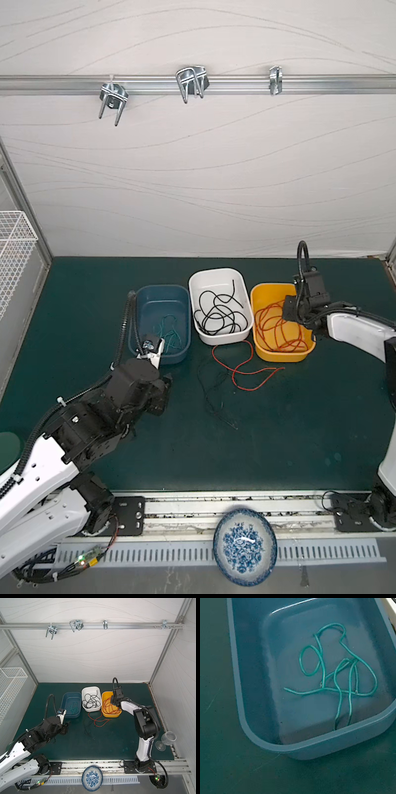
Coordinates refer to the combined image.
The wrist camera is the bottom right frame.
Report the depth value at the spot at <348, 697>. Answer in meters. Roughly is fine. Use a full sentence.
From where the picture was taken, the spot at <348, 697> is about 0.32 m away.
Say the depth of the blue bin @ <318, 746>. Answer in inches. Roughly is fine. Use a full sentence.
Relative to the camera, the blue bin @ <318, 746> sits at a depth of 10 in.
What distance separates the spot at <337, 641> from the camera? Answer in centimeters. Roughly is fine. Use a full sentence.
The estimated depth of the spot at <337, 641> from the camera is 37 cm.
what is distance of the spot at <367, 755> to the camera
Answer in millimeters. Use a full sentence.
The camera is separated from the spot at <367, 755> by 286 mm.
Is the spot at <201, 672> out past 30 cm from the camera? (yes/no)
yes
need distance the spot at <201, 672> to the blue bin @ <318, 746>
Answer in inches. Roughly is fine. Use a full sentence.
In the real scene, the spot at <201, 672> and the blue bin @ <318, 746> are separated by 9 in, point to point.
